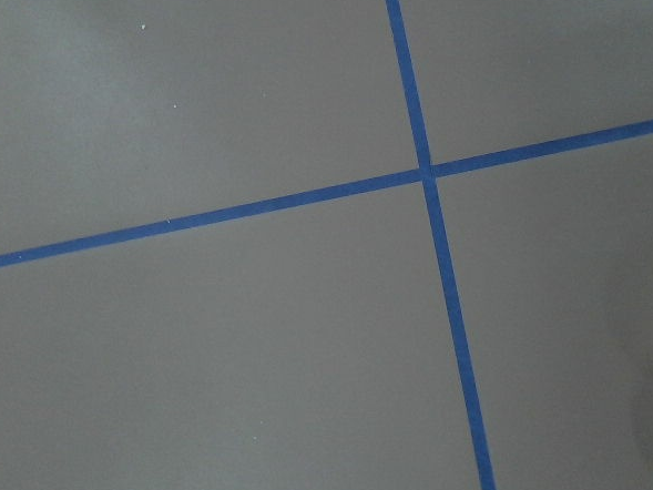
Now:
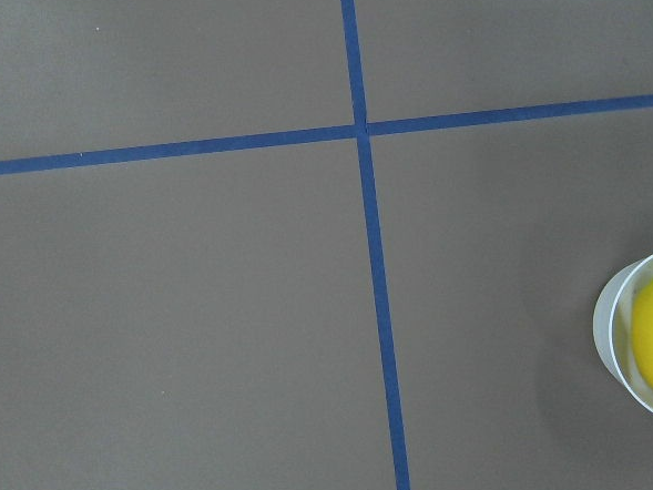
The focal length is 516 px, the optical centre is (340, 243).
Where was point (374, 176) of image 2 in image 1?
[442, 218]
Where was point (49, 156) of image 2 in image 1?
[142, 226]
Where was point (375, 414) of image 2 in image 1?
[463, 455]
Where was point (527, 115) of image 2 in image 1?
[599, 140]
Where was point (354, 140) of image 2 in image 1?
[419, 183]
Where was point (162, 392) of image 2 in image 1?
[256, 439]
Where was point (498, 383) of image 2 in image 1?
[591, 420]
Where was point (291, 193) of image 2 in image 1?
[362, 241]
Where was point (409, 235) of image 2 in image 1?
[484, 273]
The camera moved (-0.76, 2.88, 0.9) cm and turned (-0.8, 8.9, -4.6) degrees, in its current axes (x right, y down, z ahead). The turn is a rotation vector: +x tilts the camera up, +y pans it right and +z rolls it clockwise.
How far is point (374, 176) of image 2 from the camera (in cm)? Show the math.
Match in image 1: (442, 218)
Lens distortion: small
Corrected for the turn = (442, 218) rotated by (0.8, -8.9, 4.6) degrees = (363, 216)
Disparity in y = 216 − 176 = 40 px
Pixels from centre = 216 − 243 = -27 px
Depth = (focal length × move down − pixels from centre × move ahead) / disparity = (516 × 2.88 − (-27) × 0.9) / 40 = (1486.08 − (-24.3)) / 40 = 1510.38 / 40 = 37.8 cm
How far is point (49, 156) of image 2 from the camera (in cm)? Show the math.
Match in image 1: (142, 226)
Lens distortion: small
Corrected for the turn = (142, 226) rotated by (0.8, -8.9, 4.6) degrees = (46, 197)
Disparity in y = 197 − 156 = 41 px
Pixels from centre = 197 − 243 = -46 px
Depth = (focal length × move down − pixels from centre × move ahead) / disparity = (516 × 2.88 − (-46) × 0.9) / 41 = (1486.08 − (-41.4)) / 41 = 1527.48 / 41 = 37.3 cm
